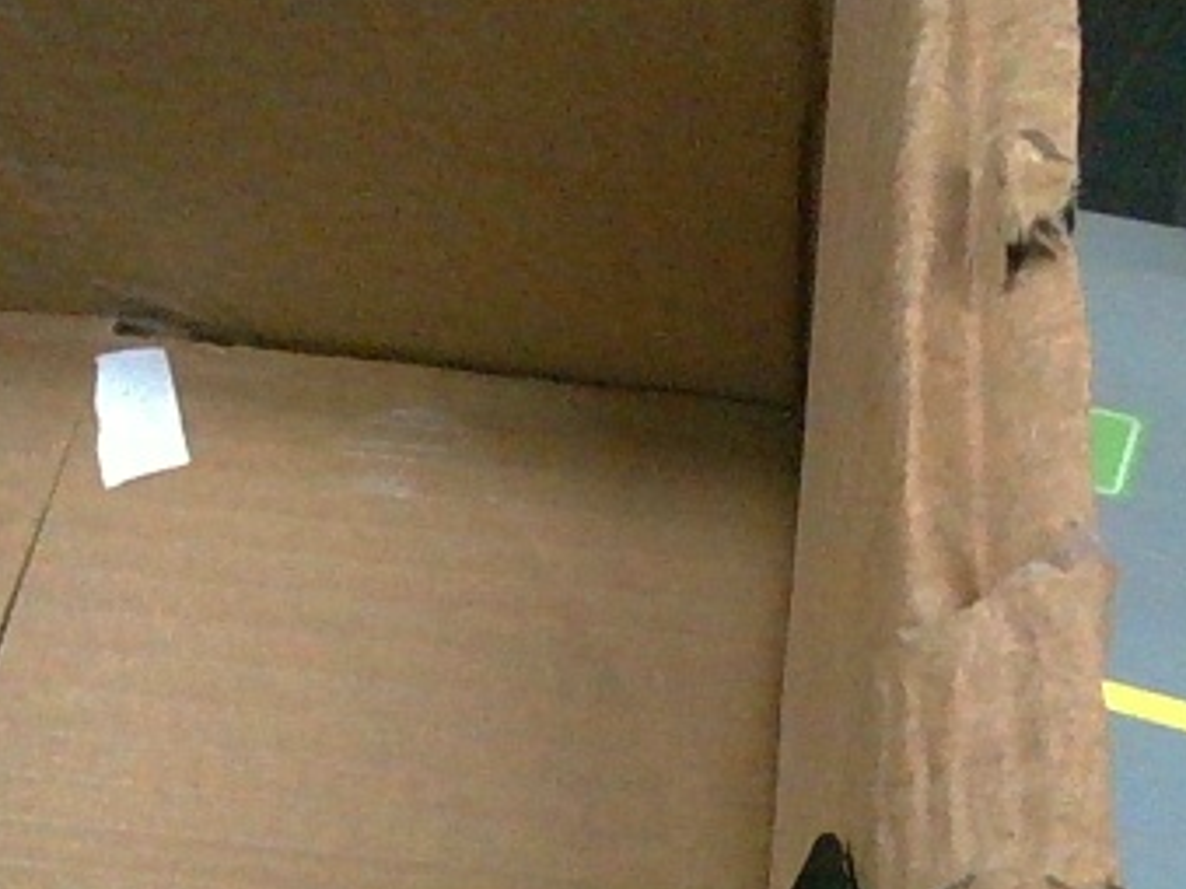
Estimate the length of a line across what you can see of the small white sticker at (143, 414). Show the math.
Real size ≈ 1.7 cm
Opposite edges: (95, 421), (181, 409)
Size in the image = √((181 - 95)² + (421 - 409)²) = 87 px
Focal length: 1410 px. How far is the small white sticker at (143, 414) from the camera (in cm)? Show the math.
Depth = focal length × real size / size in the image = 1410 × 1.7 / 87 = 27.6 cm
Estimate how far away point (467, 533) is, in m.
0.28
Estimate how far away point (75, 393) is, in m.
0.29
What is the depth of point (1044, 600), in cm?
7.2
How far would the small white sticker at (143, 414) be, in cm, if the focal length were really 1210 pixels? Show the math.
Depth = focal length × real size / size in the image = 1210 × 1.7 / 87 = 23.6 cm
